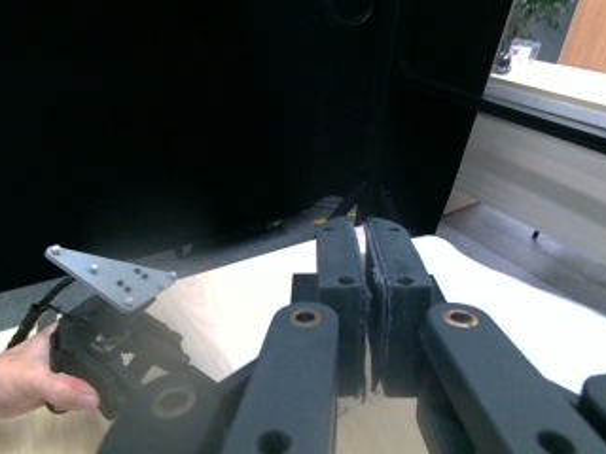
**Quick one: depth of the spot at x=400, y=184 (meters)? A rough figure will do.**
1.34 meters

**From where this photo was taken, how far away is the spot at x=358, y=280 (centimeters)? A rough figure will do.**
8 centimeters

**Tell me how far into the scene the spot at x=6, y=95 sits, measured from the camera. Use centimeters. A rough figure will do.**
78 centimeters

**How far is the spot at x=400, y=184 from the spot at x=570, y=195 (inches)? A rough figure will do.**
26 inches

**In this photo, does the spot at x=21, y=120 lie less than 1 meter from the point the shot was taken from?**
yes

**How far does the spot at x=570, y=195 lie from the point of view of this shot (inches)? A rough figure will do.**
56 inches

